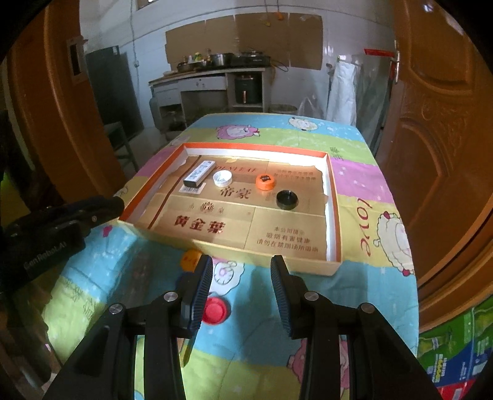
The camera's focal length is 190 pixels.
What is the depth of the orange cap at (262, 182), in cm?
29.4
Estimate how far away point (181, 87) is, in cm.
147.7
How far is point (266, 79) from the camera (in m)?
1.336
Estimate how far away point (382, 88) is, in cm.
84.0
